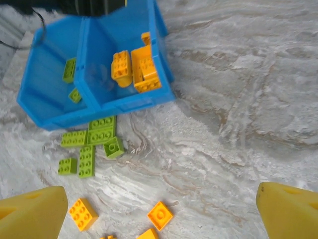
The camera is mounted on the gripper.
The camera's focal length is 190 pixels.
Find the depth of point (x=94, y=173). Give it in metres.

The depth is 0.392 metres.

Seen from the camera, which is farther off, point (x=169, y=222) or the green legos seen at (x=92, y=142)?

The green legos seen at (x=92, y=142) is the more distant one.

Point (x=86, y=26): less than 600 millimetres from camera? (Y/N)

Y

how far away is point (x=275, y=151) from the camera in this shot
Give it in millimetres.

299 millimetres from the camera.

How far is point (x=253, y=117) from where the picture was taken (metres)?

About 0.329 metres from the camera.

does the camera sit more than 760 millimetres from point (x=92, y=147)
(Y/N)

N

